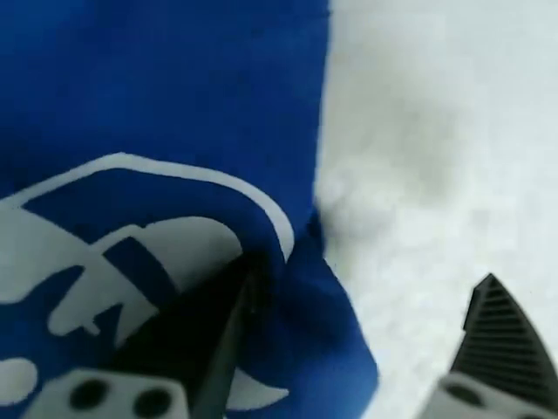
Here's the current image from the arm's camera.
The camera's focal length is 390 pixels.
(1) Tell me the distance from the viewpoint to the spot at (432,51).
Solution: I'd say 136 millimeters.
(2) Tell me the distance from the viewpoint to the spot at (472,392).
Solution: I'd say 74 millimeters.
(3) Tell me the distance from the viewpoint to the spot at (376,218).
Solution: I'd say 151 millimeters.
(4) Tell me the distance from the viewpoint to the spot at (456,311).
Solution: I'd say 160 millimeters.
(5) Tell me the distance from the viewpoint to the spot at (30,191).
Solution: I'd say 123 millimeters.
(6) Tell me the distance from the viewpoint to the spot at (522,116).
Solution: I'd say 142 millimeters.
